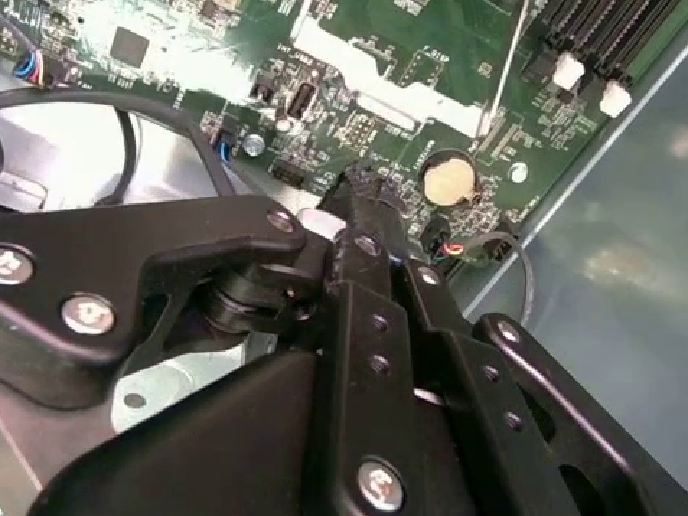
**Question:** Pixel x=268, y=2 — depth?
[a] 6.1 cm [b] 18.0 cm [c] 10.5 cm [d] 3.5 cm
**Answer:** b

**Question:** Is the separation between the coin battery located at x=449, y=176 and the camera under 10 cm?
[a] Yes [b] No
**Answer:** b

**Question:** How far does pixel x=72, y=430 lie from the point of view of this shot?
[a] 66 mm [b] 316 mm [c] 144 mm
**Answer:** a

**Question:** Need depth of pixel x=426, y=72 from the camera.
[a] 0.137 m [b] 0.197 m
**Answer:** b

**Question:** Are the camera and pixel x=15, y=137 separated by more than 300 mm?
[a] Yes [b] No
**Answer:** b

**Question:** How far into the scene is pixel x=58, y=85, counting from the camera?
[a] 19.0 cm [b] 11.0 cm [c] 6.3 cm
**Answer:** a

